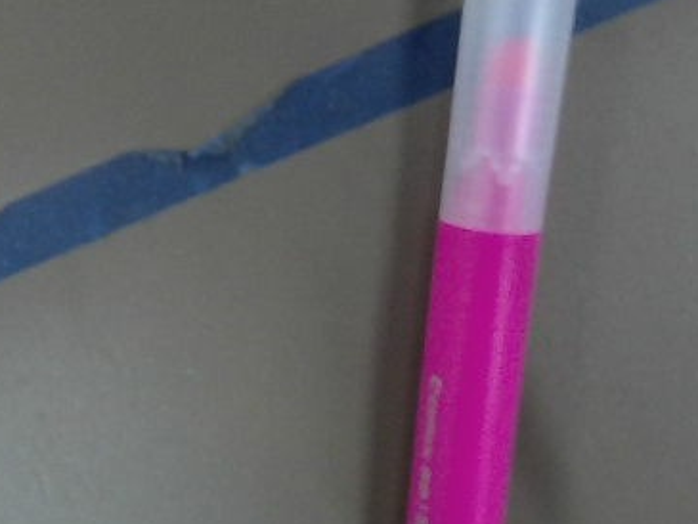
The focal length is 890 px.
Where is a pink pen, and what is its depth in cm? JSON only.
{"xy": [517, 21], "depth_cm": 12.3}
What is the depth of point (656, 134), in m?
0.141
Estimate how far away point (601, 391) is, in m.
0.152
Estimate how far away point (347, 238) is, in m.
0.142
